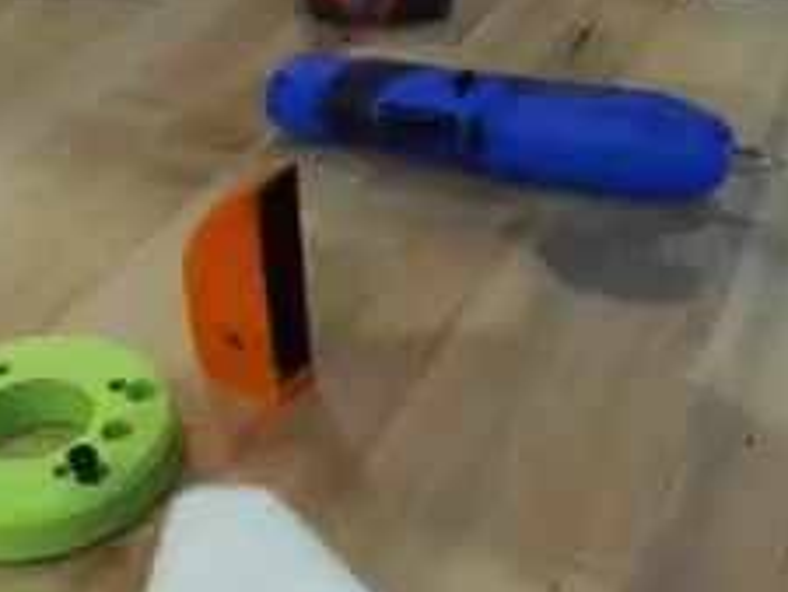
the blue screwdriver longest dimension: 23.1 centimetres
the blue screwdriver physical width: 4.3 centimetres
